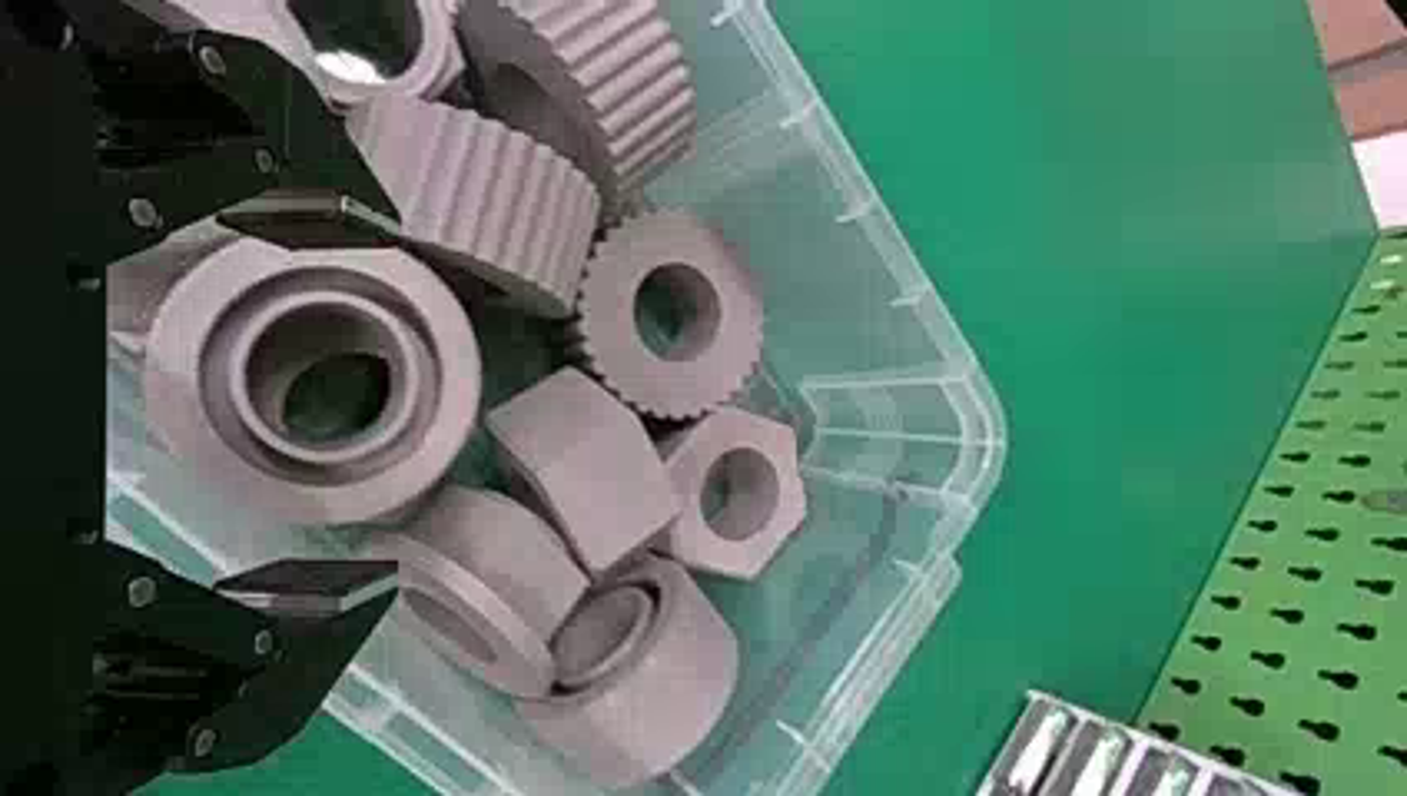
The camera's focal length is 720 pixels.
1. Measured side to side, is the hex nut seen at <572, 439> larger than 34 mm?
yes
2. Need the hex nut seen at <572, 439>'s length. Measure in millimeters. A rough figure will do.
Roughly 85 mm at its longest.
